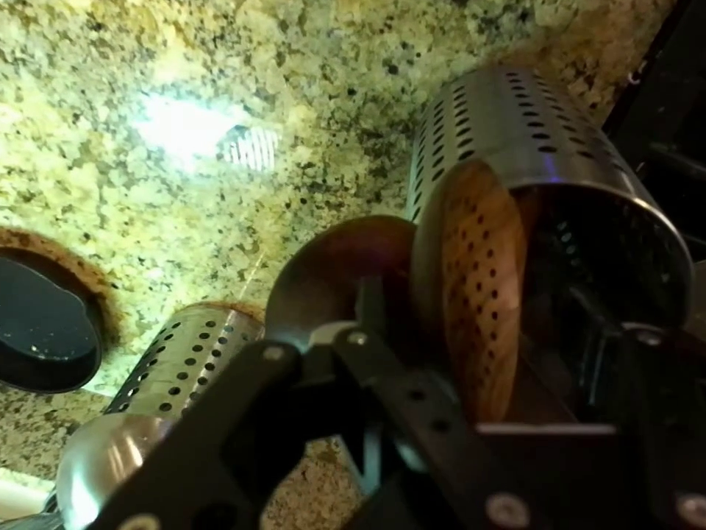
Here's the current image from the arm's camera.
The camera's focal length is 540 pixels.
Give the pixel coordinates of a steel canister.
(518, 124)

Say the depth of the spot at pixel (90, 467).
25.6 centimeters

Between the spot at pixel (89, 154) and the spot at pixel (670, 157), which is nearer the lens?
The spot at pixel (670, 157)

